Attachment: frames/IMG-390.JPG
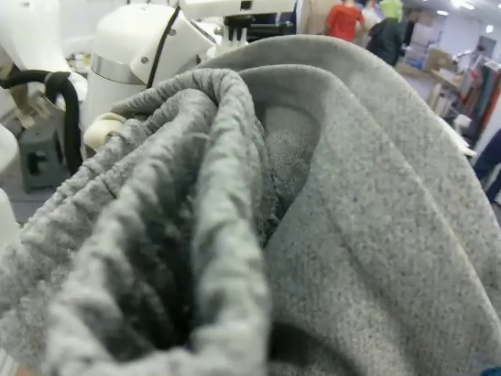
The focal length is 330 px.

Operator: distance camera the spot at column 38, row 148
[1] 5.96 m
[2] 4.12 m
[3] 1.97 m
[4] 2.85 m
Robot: [3]
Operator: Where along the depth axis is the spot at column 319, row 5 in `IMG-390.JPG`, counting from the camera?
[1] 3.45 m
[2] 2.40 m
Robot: [1]
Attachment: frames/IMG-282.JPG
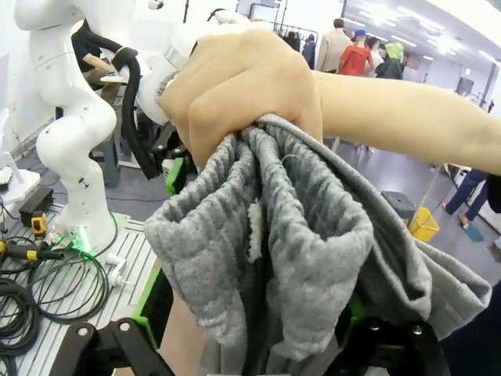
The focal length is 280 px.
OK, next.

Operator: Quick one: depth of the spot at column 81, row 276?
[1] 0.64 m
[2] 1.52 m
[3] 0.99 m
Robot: [1]
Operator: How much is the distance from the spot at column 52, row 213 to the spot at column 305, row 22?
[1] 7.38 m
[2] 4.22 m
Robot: [2]
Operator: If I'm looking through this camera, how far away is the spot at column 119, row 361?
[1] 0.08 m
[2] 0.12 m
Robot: [1]
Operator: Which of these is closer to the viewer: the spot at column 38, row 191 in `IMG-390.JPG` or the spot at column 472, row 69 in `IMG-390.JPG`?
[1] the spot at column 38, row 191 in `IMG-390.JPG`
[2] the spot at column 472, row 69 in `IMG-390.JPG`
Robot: [1]
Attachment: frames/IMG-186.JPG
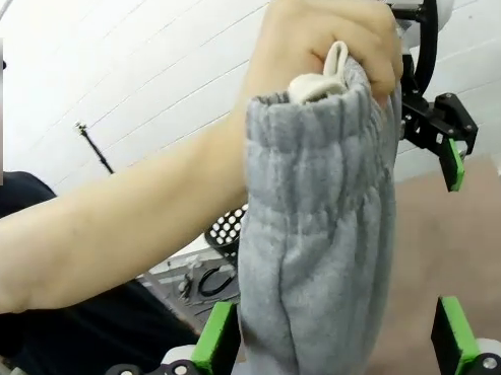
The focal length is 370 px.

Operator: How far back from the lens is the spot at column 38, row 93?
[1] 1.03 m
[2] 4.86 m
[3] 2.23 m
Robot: [3]
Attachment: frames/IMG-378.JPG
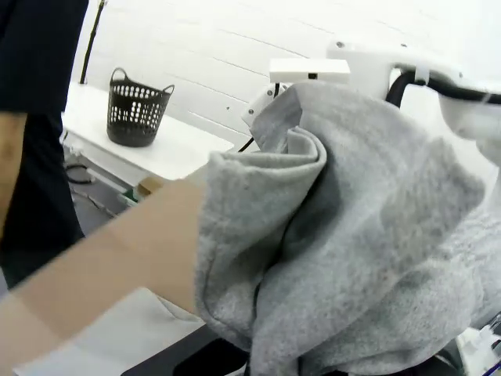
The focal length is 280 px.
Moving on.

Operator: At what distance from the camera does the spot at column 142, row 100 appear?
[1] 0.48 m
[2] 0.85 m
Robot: [2]
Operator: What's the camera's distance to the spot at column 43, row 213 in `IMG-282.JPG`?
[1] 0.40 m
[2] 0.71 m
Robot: [2]
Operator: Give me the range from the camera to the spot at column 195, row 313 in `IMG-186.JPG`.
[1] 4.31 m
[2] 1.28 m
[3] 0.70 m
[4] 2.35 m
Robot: [4]
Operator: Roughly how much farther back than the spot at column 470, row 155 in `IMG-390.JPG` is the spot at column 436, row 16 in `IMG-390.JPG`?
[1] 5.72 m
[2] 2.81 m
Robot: [2]
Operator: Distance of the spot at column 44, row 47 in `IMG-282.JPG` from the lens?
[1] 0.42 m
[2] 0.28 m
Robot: [1]
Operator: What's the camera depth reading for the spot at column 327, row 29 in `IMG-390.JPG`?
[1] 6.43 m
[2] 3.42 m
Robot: [2]
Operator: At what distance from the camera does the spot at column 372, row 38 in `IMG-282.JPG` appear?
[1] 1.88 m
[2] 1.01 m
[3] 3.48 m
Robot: [3]
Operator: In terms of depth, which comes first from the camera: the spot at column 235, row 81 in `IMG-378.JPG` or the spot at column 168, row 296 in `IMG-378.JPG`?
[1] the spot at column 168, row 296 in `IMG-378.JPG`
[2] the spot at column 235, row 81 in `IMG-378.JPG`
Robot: [1]
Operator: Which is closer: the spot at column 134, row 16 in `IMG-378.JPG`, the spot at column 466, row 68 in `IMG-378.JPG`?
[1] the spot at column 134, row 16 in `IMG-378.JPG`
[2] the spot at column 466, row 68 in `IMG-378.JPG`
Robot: [2]
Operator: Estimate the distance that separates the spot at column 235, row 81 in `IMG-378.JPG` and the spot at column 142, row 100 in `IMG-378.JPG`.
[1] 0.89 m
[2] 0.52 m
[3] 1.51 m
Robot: [1]
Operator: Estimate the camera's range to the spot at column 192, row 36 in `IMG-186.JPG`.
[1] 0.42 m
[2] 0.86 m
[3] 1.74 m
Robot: [3]
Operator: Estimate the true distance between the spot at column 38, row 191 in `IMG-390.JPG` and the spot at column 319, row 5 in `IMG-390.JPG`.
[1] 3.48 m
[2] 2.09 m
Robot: [1]
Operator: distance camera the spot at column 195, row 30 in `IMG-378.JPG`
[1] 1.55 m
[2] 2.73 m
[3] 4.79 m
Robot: [1]
